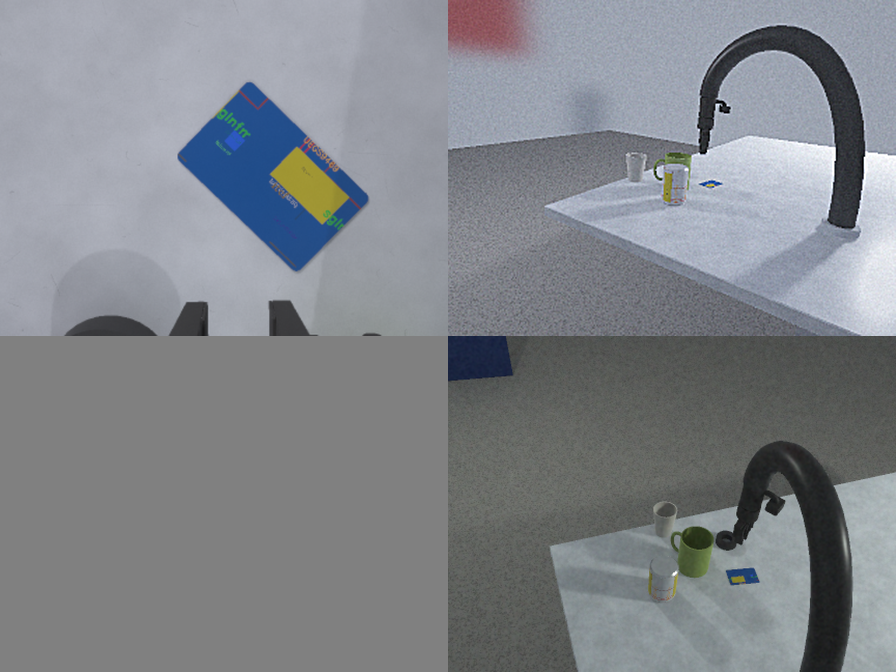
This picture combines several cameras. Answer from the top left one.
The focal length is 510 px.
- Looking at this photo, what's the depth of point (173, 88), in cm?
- 25.5 centimetres, roughly.
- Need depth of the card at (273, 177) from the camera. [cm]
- Approximately 25.6 centimetres.
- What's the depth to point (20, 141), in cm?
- About 25.9 centimetres from the camera.
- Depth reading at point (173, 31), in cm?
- Approximately 25.4 centimetres.
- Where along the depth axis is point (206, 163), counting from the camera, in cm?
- I'd estimate 25.7 centimetres.
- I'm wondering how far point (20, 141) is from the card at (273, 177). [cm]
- About 12.9 centimetres.
